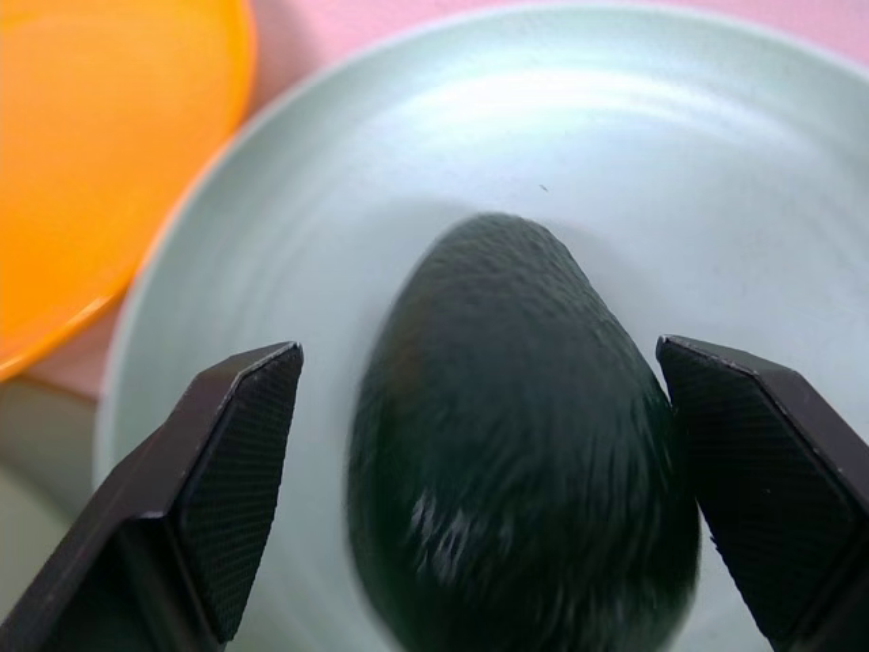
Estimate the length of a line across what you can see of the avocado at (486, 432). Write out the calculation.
Real size ≈ 5.5 cm
Opposite edges: (350, 432), (676, 432)
Size in the image = 676 - 350 = 326 px
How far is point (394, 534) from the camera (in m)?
0.074
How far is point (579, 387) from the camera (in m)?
0.082
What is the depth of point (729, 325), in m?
0.126
